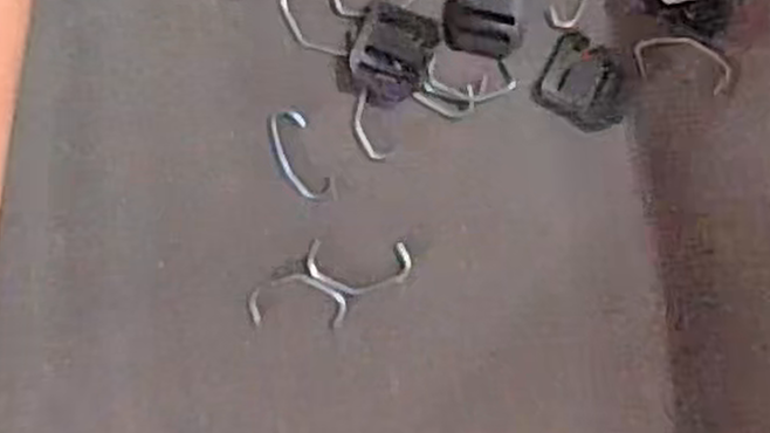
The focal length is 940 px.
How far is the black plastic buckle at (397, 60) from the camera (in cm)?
36.3
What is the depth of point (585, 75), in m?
0.37
